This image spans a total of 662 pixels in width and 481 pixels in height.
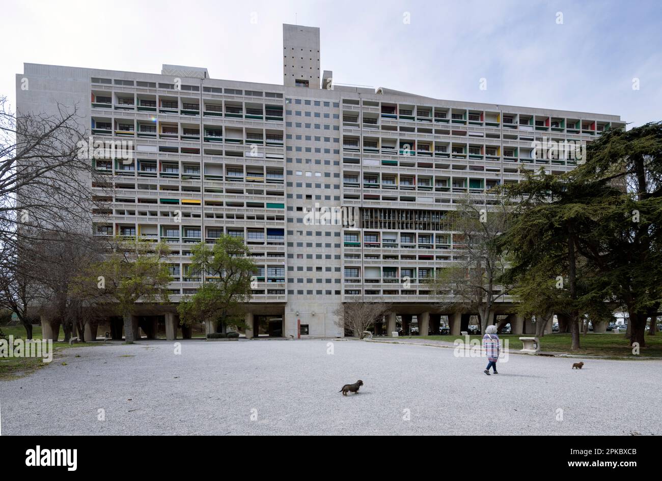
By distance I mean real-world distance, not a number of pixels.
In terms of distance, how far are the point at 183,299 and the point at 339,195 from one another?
30882 millimetres

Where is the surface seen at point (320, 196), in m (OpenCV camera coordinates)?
(-1.82, -7.31, 74.06)

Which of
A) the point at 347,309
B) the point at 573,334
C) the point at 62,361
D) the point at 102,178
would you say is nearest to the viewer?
the point at 102,178

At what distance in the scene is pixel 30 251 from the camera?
14.4 metres

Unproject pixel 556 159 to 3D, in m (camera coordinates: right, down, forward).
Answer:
(39.48, -14.11, 78.00)

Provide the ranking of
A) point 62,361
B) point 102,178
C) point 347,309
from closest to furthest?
point 102,178 → point 62,361 → point 347,309

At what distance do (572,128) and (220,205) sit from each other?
205 feet

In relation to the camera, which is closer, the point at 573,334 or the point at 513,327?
the point at 573,334

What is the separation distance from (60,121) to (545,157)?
77985 mm

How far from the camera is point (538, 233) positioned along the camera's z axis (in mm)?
25797

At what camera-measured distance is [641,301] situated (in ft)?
72.3

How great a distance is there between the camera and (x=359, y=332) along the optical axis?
59.4m

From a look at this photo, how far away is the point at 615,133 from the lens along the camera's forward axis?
86.5ft

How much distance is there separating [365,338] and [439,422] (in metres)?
43.2

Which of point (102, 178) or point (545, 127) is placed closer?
point (102, 178)

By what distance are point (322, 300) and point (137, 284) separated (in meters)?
36.7

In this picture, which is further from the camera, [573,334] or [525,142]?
[525,142]

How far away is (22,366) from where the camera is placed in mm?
17688

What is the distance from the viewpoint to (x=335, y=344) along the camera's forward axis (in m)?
39.8

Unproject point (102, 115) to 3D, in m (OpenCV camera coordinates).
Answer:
(-33.36, -18.26, 65.19)

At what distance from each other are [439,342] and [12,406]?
31.5 meters

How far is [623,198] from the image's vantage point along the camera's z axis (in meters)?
23.6

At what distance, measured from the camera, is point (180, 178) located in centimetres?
6719
